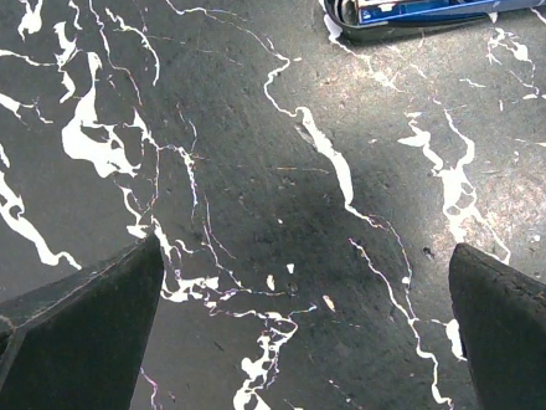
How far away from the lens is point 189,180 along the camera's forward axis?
8.99 inches

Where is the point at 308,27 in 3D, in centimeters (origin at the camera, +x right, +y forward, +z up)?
(1.6, 21.1, 7.8)

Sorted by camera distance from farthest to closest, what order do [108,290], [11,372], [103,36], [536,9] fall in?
[103,36], [536,9], [108,290], [11,372]

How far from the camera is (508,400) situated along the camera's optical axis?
10.1 centimetres

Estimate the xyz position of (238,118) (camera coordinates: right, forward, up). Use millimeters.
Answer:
(-15, 221, 39)

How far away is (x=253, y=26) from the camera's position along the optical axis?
21.4 centimetres

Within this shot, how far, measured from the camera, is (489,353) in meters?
0.112

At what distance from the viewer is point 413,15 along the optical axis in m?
0.180

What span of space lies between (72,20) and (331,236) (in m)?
0.154

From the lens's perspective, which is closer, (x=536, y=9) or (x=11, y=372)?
(x=11, y=372)

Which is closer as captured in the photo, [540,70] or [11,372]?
[11,372]

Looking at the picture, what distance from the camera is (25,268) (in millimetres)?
246

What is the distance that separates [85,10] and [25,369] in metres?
0.187

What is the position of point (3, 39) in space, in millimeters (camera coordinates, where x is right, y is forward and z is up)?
(-125, 231, 77)

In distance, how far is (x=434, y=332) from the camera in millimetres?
222

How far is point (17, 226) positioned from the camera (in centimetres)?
24.4

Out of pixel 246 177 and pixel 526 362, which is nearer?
pixel 526 362

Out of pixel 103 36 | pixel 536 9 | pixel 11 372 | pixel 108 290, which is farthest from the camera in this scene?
pixel 103 36

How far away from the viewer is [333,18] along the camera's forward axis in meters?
0.192

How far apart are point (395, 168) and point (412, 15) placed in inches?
2.57

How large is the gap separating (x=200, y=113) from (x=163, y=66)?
2.7cm

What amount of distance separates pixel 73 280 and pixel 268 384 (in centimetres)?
15.1

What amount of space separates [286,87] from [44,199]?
12.7 cm
